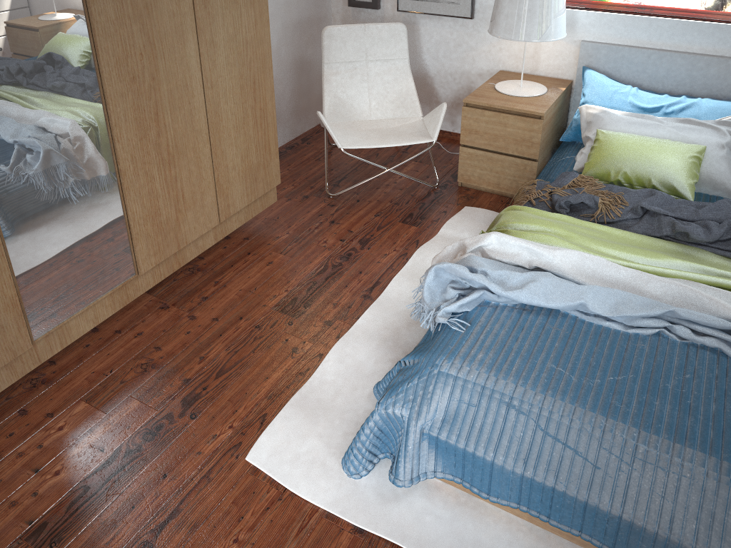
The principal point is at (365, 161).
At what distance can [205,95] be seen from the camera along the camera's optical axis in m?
2.45

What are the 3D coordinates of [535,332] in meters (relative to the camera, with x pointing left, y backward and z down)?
(-0.53, -1.93, 0.53)

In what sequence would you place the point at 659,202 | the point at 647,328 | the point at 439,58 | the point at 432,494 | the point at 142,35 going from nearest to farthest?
the point at 432,494
the point at 647,328
the point at 142,35
the point at 659,202
the point at 439,58

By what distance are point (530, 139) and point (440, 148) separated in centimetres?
88

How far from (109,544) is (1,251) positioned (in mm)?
863

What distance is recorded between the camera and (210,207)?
261cm

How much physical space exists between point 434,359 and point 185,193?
3.93 feet

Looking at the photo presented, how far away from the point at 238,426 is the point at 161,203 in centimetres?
86

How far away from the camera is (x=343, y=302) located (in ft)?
8.37

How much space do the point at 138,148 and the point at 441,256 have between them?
3.84 ft

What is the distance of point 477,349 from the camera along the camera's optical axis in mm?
1864

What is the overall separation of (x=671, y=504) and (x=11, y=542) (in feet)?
5.50

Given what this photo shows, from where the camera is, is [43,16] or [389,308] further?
[389,308]

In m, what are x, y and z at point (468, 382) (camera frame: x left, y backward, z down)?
(-0.29, -1.76, 0.62)

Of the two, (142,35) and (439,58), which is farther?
(439,58)

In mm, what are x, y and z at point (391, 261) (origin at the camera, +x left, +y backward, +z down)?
(-118, -2818, 455)

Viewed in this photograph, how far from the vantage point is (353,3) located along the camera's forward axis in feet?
13.3

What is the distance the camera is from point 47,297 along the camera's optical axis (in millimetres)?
2020

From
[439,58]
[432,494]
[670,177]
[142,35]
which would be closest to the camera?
[432,494]

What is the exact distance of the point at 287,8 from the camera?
12.4ft

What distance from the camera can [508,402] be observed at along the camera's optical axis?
66.9 inches

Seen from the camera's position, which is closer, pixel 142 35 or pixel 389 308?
pixel 142 35

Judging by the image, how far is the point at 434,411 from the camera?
1.73m
